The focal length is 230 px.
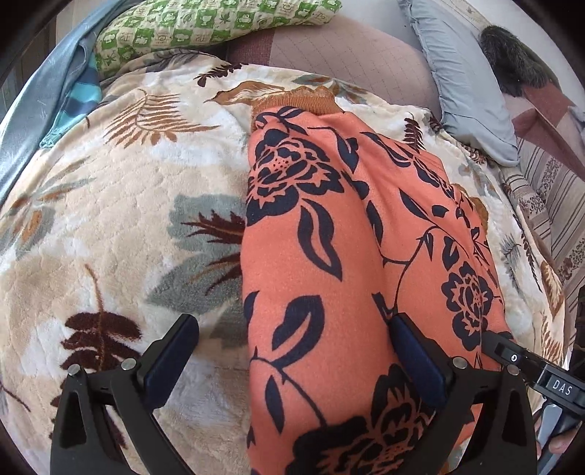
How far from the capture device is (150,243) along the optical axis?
131 mm

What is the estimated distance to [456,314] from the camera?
0.104 meters

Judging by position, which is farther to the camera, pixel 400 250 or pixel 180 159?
pixel 180 159

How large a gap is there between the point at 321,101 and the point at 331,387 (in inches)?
7.35

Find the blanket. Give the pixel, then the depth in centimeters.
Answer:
[121, 219], 13.2 centimeters

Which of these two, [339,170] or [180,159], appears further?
[180,159]

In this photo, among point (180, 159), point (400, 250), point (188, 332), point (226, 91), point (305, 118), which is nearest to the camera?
point (188, 332)

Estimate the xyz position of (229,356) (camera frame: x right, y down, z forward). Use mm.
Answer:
(-34, 57, 110)

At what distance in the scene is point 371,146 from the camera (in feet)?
0.507

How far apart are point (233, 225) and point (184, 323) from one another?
8.1 centimetres

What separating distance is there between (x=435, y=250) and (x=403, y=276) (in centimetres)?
3.6

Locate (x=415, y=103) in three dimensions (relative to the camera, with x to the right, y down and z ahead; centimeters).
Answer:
(32.3, -38.3, 42.5)

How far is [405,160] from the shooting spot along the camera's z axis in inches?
6.48

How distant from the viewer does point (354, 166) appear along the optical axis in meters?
0.133

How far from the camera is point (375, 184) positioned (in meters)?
0.132

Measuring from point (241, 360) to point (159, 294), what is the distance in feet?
0.204

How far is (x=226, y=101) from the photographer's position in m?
0.253

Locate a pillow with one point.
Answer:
(205,26)

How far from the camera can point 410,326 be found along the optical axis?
3.37 inches

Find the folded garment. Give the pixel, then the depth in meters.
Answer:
(329, 256), 0.091 meters
